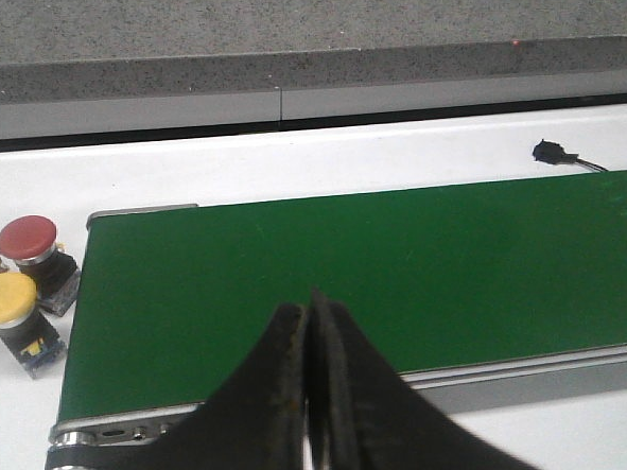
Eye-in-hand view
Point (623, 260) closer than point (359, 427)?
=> no
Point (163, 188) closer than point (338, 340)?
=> no
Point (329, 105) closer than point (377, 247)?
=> no
